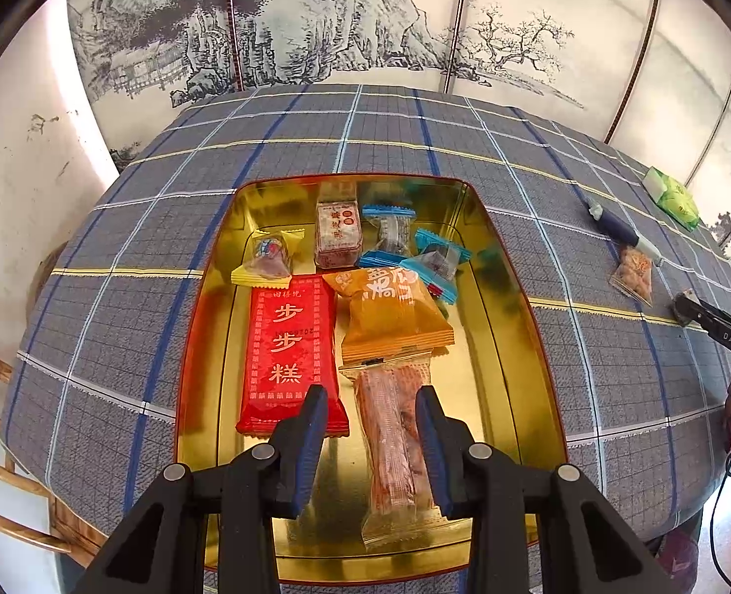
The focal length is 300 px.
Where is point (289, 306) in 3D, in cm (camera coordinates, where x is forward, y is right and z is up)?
(18.5, -4.7, -0.6)

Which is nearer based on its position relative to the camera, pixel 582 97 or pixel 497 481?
pixel 497 481

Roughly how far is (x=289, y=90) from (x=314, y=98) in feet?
0.294

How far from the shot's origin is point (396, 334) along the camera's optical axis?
17.5 cm

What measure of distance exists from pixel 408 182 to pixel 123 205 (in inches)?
13.49

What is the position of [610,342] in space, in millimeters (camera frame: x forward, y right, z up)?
(195, 208, -35)

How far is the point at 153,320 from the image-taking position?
192mm

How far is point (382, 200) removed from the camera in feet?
0.757

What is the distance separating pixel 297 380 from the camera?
0.158m

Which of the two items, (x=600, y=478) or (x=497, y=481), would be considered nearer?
(x=497, y=481)

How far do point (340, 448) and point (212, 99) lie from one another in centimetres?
69.4

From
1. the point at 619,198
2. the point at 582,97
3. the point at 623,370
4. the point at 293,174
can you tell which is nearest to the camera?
the point at 623,370

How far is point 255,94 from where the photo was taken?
1.567 feet

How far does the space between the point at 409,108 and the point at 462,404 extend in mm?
453

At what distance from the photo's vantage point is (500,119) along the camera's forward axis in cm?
44.8

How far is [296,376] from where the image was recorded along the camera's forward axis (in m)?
0.159

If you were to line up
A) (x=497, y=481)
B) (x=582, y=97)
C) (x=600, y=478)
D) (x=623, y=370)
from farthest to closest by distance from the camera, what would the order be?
(x=582, y=97) > (x=623, y=370) > (x=600, y=478) > (x=497, y=481)

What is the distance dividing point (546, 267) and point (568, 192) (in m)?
0.178

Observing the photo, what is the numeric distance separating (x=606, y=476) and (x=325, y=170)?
14.60 inches

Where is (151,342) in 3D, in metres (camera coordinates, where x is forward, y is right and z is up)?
(0.181, -0.158, -0.030)

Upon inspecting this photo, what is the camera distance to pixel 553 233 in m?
0.265

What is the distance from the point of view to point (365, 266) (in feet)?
0.707

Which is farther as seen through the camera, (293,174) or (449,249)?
(293,174)
